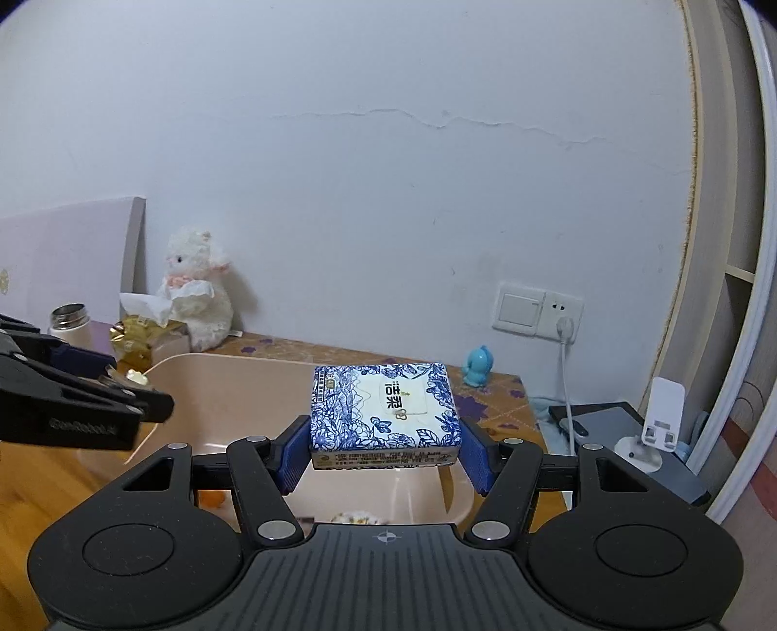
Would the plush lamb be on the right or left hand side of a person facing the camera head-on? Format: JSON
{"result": "right"}
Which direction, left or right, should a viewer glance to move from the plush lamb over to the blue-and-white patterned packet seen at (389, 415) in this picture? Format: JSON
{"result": "right"}
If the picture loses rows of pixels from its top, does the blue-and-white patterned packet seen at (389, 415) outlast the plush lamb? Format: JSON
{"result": "yes"}
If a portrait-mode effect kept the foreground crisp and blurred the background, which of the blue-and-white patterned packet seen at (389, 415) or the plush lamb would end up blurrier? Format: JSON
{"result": "the plush lamb"}
